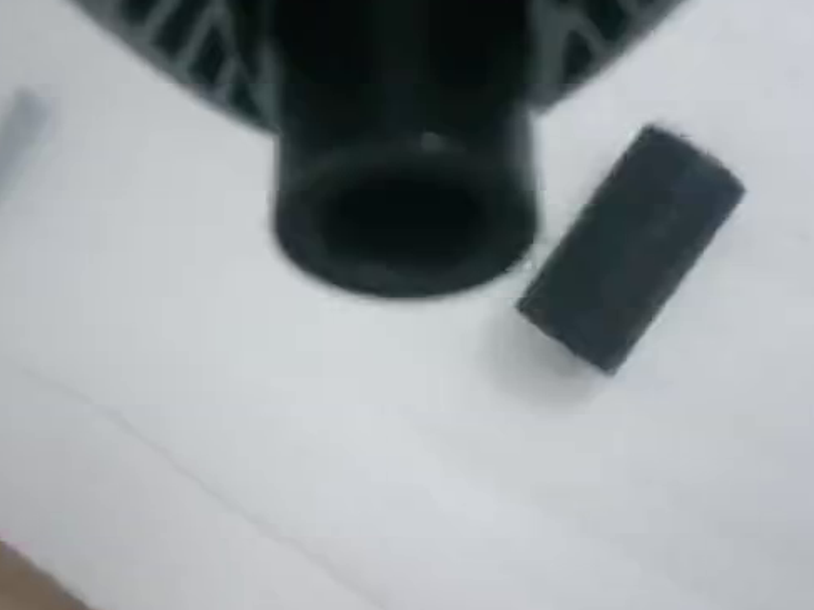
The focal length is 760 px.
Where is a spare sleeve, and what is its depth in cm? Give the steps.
Pixel: (630, 249)
Edges: (582, 211), (679, 282)
Span in pixels = √((679 - 582)² + (282 - 211)²) = 120 px
Actual span ≈ 3.5 cm
Depth = focal length · actual span / span in pixels = 760 · 3.5 / 120 = 22.2 cm
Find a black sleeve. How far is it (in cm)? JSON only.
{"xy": [403, 45], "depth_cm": 8.1}
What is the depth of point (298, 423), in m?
0.260
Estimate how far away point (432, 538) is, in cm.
26.4
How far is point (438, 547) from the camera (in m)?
0.264
